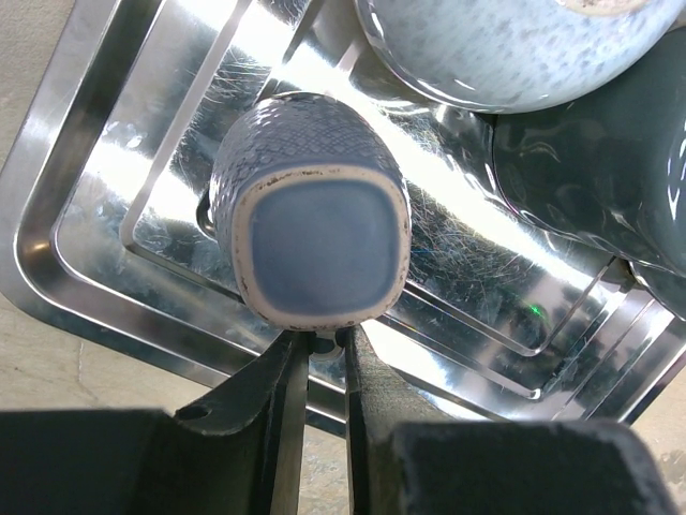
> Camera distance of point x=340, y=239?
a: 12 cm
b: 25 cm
a
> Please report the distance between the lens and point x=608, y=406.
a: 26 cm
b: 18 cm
a
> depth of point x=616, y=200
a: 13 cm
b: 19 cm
a
